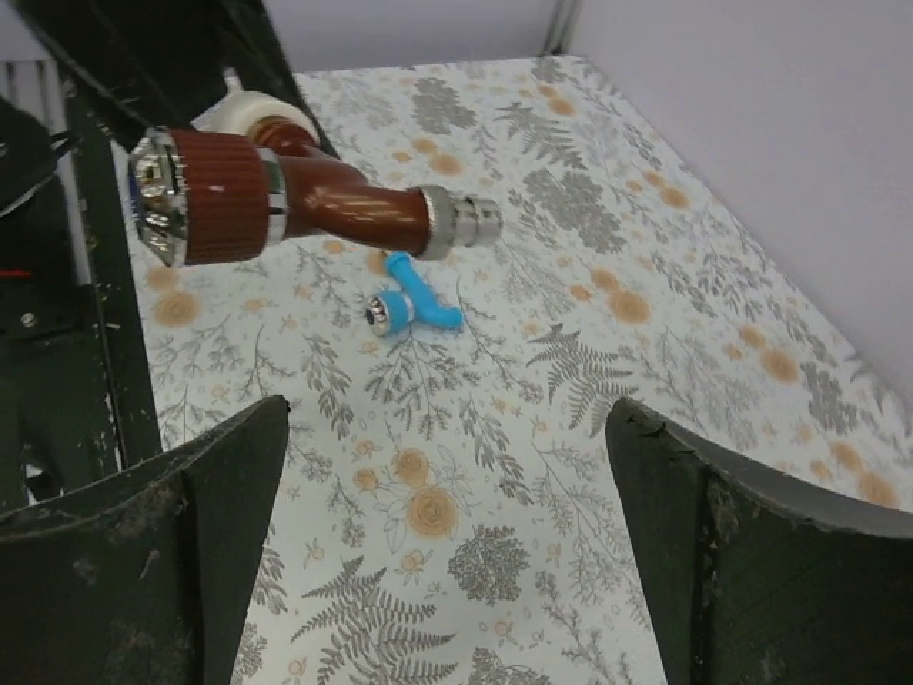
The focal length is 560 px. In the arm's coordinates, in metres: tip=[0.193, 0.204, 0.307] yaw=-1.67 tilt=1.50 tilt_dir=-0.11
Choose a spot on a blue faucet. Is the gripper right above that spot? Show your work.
Blue faucet: pixel (391, 310)
Going straight down, the gripper lands at: (377, 615)
Error right in the image ~ -0.005 m, ignoring height (the point only appears right of the landing spot because of the viewpoint)
Error up in the image ~ 0.243 m
Image right, in the arm's axes = (cos(yaw), sin(yaw)) = (cos(-1.67), sin(-1.67)) = (-0.099, -0.995)
Image up, in the arm's axes = (-sin(yaw), cos(yaw)) = (0.995, -0.099)
Move = error right * image right + error up * image up = -0.005 * (-0.099, -0.995) + 0.243 * (0.995, -0.099) = (0.242, -0.019) m
Goal = tip + move = (0.193, 0.204) + (0.242, -0.019) = (0.435, 0.185) m
Length of the move = sqrt(0.242**2 + (-0.019)**2) = 0.243 m
Lined up (within 0.02 m)? 0.243 >= 0.02, so no
